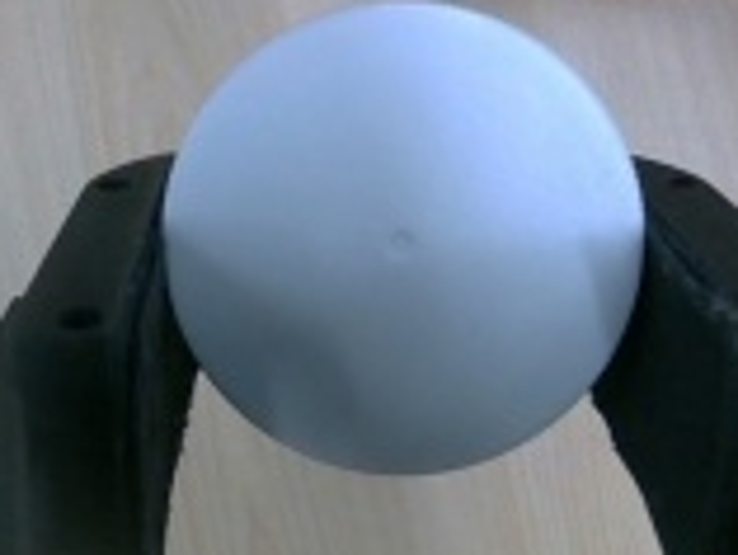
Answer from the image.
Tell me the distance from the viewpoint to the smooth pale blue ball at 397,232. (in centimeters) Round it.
~8 cm

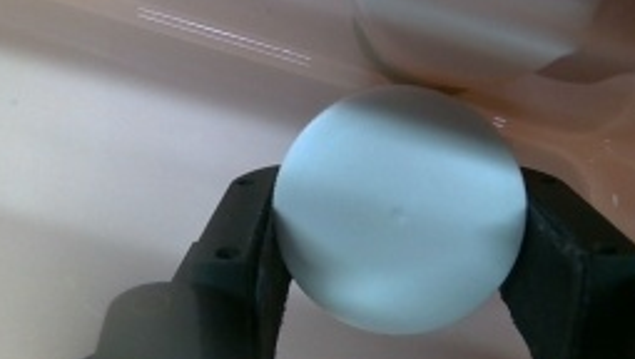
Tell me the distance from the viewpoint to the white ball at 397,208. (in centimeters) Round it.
~8 cm

